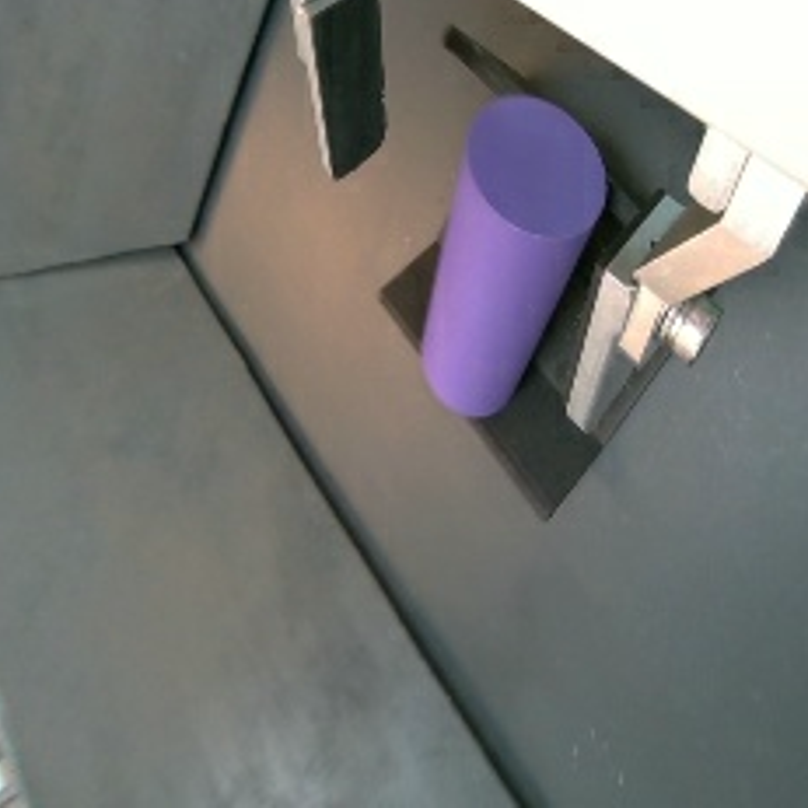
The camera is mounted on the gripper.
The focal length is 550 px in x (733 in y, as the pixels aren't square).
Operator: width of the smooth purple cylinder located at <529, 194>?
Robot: The width across the smooth purple cylinder located at <529, 194> works out to 45 mm.
